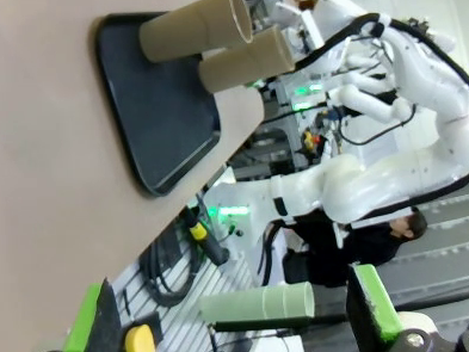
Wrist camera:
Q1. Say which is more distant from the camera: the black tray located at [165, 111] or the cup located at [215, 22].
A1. the black tray

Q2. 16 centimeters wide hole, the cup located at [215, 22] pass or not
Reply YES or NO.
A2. YES

